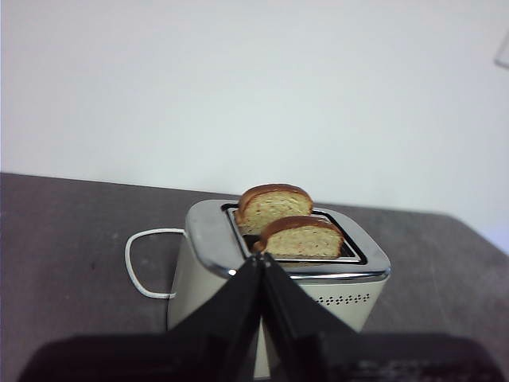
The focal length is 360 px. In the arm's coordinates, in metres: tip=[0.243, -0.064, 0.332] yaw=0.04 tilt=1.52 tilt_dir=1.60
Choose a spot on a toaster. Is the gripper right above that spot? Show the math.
Toaster: pixel (207, 239)
Spot straight below the gripper: below the image
Gap right in the image: about -0.024 m
Gap up in the image: about 0.230 m
Image right, in the arm's axes = (cos(yaw), sin(yaw)) = (cos(0.04), sin(0.04)) = (0.999, 0.040)
Image up, in the arm's axes = (-sin(yaw), cos(yaw)) = (-0.040, 0.999)
Move = gap right * image right + gap up * image up = -0.024 * (0.999, 0.040) + 0.230 * (-0.040, 0.999) = (-0.033, 0.229) m
New position = tip + move = (0.243, -0.064) + (-0.033, 0.229) = (0.210, 0.165) m
Length of the move = sqrt((-0.033)^2 + 0.229^2) = 0.231 m
Lined up (within 0.02 m)? 0.231 >= 0.02, so no
